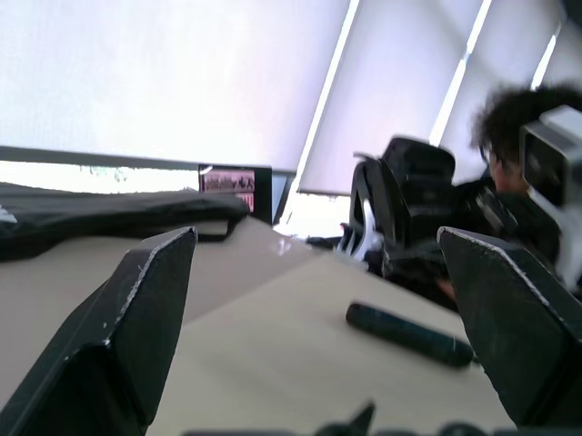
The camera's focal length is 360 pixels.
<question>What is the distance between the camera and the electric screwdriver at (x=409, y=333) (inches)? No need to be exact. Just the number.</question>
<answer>18</answer>
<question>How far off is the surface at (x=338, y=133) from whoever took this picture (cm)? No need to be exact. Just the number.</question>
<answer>142</answer>
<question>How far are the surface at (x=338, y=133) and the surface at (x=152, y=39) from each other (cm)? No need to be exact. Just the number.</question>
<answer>80</answer>
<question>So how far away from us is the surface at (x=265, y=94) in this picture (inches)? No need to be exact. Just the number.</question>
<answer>44</answer>
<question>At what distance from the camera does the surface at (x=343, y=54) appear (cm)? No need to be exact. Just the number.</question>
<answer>126</answer>
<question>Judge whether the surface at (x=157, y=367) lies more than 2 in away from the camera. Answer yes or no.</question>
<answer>yes</answer>
